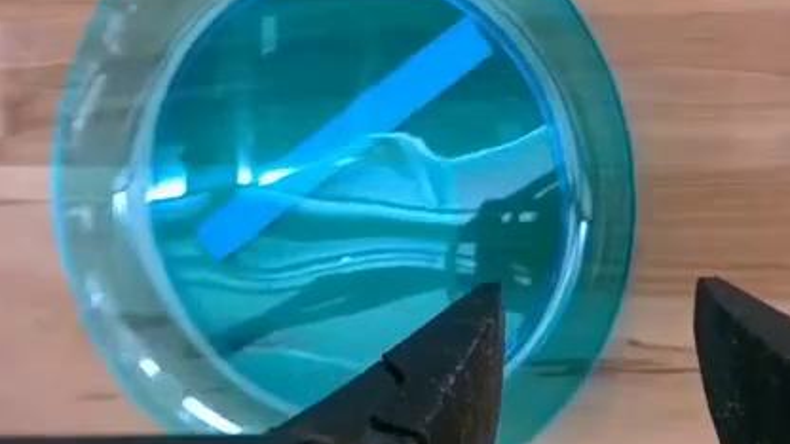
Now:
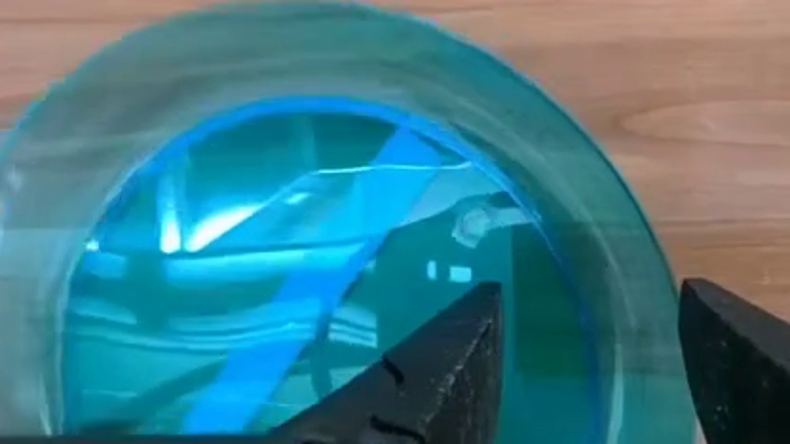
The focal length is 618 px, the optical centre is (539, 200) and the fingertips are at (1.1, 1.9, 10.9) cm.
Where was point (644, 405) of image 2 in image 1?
[570, 315]
